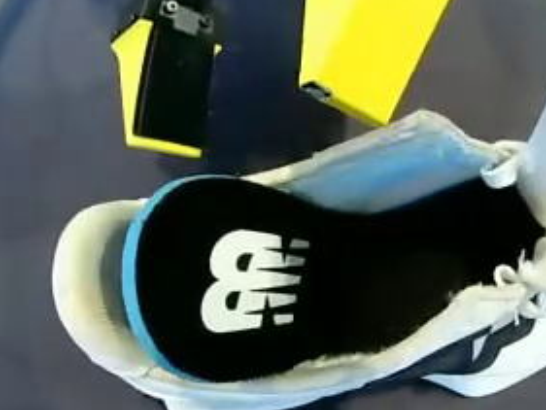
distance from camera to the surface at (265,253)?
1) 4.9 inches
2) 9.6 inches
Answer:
1
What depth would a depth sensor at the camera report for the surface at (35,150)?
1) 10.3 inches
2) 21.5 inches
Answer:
1
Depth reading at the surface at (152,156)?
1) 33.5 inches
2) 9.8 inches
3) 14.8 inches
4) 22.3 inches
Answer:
2
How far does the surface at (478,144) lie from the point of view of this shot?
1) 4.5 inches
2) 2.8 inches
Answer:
1
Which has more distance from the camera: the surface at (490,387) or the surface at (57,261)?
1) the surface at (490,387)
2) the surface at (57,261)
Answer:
1
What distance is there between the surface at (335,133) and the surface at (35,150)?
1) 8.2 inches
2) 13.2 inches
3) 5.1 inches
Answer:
1
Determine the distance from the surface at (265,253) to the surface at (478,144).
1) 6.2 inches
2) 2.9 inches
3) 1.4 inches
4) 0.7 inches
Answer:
2
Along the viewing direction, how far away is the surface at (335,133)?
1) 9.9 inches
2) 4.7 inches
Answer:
1
